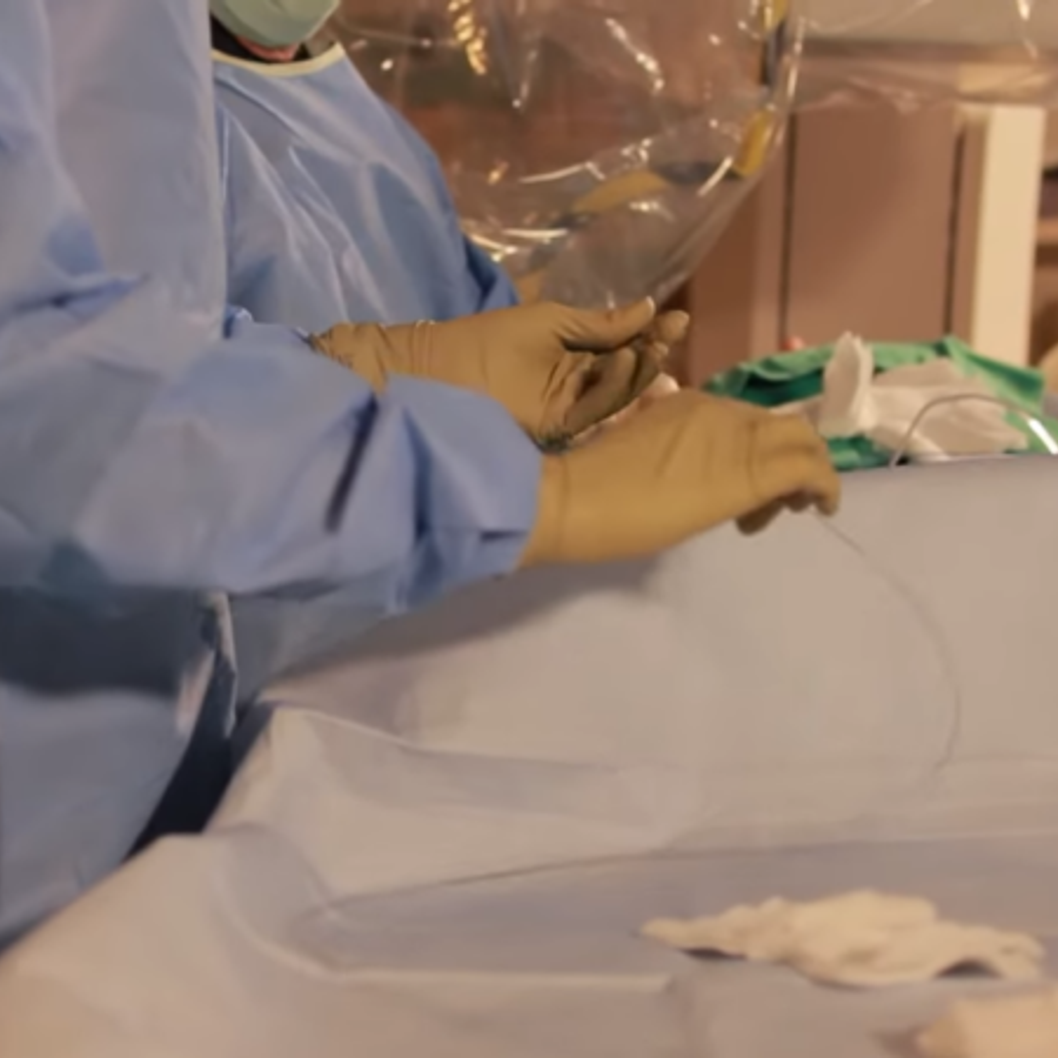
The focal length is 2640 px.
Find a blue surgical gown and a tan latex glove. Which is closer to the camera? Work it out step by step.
Blue surgical gown: pixel (332, 264), depth ≈ 165.9 cm
Tan latex glove: pixel (525, 358), depth ≈ 150.2 cm
Comparison: 150.2 < 165.9
Answer: tan latex glove
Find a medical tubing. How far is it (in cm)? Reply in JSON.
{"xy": [929, 633], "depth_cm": 141.7}
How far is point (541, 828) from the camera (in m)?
1.344
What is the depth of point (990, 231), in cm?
235.6
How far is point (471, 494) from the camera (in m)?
1.180
